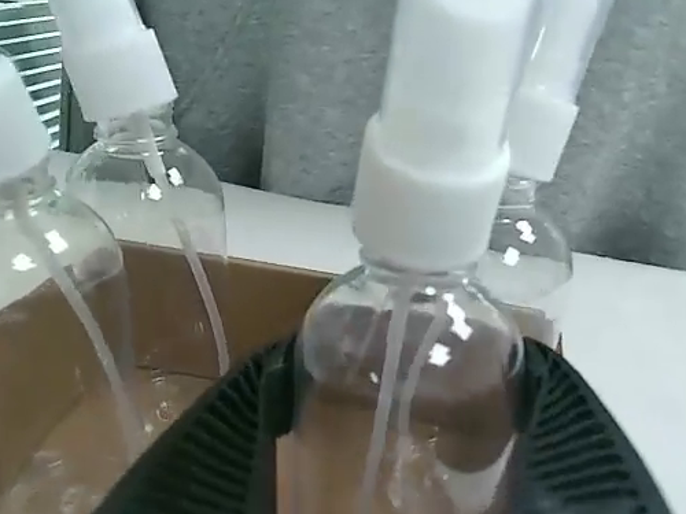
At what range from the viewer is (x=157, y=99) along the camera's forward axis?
6.30 inches

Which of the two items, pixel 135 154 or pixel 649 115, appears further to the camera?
pixel 649 115

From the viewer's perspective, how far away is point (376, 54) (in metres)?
0.377

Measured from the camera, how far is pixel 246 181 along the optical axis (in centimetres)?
45.1

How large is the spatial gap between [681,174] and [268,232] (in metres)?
0.252

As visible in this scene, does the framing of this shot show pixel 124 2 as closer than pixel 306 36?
Yes

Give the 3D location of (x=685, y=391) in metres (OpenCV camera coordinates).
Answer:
(0.160, 0.063, 0.279)

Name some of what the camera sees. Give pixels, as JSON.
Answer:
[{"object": "held bottle", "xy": [406, 361]}]

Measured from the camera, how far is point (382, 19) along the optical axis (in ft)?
1.205

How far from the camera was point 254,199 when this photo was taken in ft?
1.424

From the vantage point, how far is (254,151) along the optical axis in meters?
0.437

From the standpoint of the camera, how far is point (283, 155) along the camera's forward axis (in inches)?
16.63

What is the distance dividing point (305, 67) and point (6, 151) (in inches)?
11.49

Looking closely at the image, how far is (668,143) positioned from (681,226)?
55 millimetres

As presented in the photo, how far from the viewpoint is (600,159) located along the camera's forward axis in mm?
361

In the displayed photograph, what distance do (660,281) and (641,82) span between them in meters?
0.123

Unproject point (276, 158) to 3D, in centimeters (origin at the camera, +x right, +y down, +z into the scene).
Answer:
(-4.5, -6.7, 42.5)

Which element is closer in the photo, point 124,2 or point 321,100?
point 124,2
